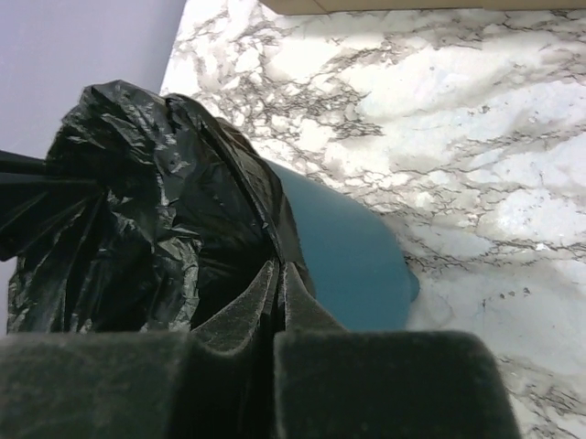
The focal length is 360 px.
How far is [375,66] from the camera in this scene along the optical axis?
41.5 centimetres

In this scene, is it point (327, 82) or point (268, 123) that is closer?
point (327, 82)

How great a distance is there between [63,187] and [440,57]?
14.46 inches

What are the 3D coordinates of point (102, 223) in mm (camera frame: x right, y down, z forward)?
(-154, 1, 283)

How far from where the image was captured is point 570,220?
11.02 inches

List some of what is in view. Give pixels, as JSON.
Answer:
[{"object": "bag film", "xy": [156, 210]}]

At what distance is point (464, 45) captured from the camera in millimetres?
352

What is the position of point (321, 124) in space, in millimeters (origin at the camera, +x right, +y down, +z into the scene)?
(33, -124, 456)

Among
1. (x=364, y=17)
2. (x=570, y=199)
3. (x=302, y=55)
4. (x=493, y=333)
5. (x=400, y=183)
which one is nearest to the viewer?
(x=570, y=199)

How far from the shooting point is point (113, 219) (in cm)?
28.3

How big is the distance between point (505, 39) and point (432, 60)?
6.8 centimetres

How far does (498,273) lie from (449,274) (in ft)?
0.137

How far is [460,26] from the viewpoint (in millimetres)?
357

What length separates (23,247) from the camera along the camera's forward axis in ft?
0.872

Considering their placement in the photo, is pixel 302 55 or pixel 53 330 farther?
pixel 302 55

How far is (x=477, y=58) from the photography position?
0.342 metres

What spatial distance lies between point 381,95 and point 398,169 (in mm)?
92

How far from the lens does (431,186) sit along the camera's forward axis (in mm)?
355
